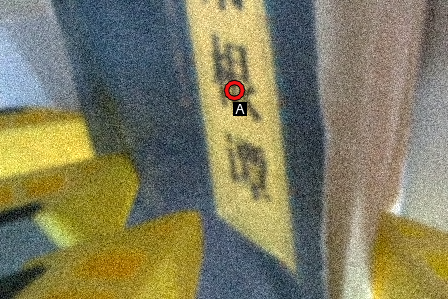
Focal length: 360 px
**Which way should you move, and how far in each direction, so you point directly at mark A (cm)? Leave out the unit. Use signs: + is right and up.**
(-1, +4)

